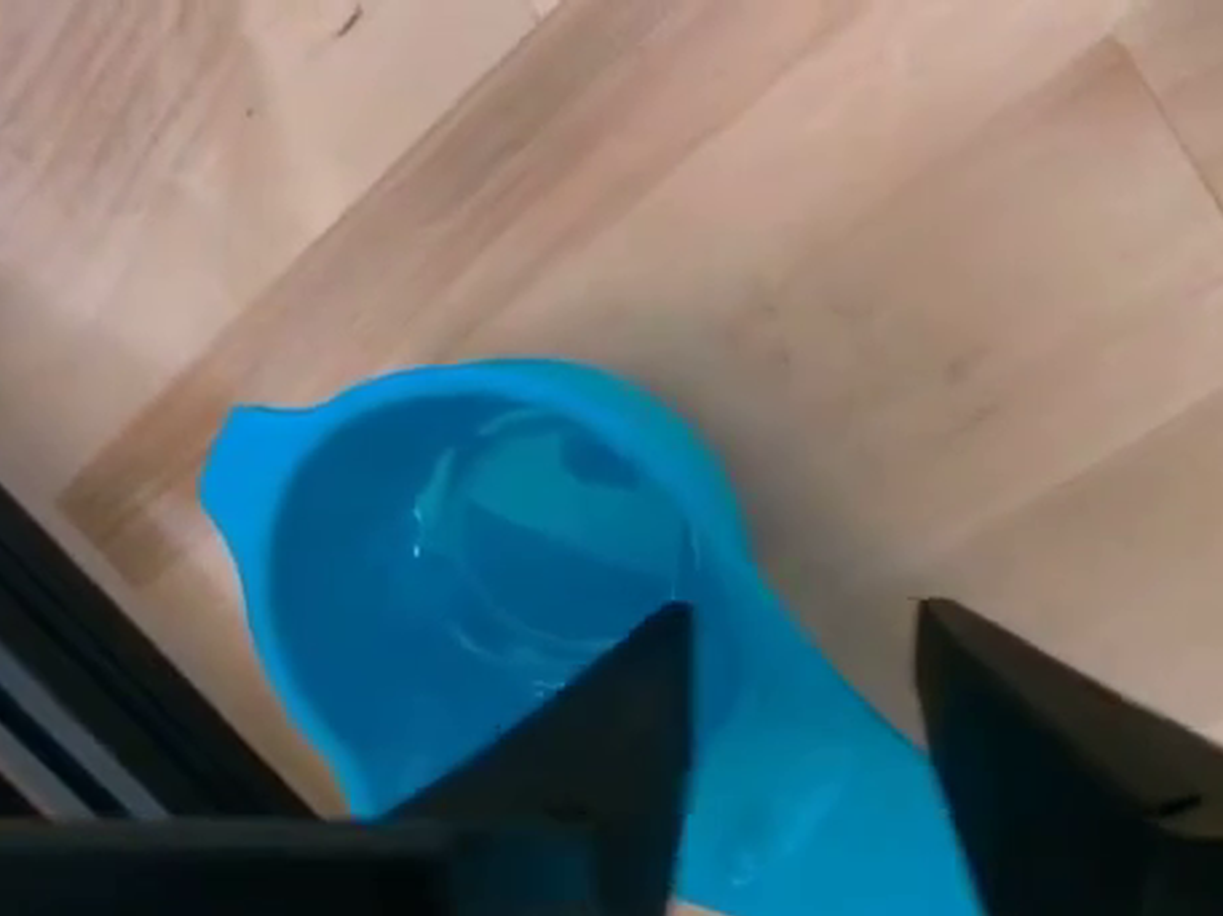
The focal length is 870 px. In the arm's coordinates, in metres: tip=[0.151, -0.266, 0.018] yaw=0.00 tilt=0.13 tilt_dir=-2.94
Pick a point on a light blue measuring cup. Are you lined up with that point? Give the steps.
Light blue measuring cup: at (488, 561)
Where the gripper would land: (810, 539)
Offset right in the image ≈ -0.048 m
Offset up in the image ≈ 0.000 m
Image right, in the arm's axes = (cos(yaw), sin(yaw)) = (cos(0.00), sin(0.00)) = (1.000, 0.000)
Image up, in the arm's axes = (-sin(yaw), cos(yaw)) = (0.000, 1.000)
Move = offset right · image right + offset up · image up = -0.048 · (1.000, 0.000) + 0.000 · (0.000, 1.000) = (-0.048, 0.000) m
New position = tip + move = (0.151, -0.266) + (-0.048, 0.000) = (0.103, -0.266) m
Distance to move = √((-0.048)² + 0.000²) = 0.048 m
Lined up (within 0.02 m)? 0.048 ≥ 0.02, so no
